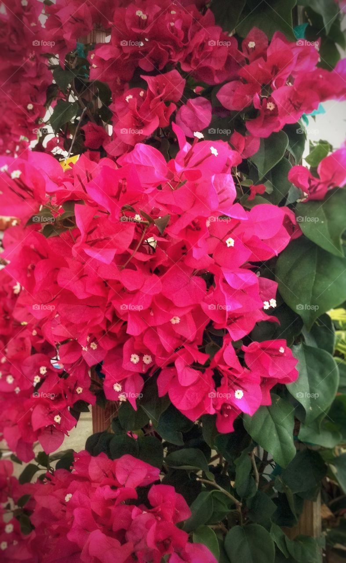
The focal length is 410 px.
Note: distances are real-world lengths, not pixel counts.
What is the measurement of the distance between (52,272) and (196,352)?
23 cm

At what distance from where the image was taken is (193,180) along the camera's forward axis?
20.2 inches

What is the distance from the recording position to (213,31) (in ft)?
2.10

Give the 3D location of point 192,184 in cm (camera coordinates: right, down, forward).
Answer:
(2, -12, 51)

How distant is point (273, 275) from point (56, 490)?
47 centimetres

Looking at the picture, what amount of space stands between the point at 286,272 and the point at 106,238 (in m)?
0.28

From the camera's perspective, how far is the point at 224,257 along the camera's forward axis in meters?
0.54

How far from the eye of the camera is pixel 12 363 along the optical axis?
2.05ft

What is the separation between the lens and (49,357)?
2.08 feet

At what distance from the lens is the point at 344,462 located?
617 mm

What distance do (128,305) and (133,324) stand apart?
3cm

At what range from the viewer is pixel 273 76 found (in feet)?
2.00

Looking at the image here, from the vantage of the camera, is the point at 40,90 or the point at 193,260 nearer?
the point at 193,260

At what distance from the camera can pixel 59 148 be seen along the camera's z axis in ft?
2.38

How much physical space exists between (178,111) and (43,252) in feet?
1.05

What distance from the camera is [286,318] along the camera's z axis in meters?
0.63

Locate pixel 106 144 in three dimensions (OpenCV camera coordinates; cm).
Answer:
(-11, -23, 71)

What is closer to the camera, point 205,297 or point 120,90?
point 205,297

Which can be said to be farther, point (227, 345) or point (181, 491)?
point (181, 491)

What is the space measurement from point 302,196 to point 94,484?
1.74ft

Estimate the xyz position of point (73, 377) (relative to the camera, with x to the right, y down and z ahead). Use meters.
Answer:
(-0.15, 0.15, 0.63)
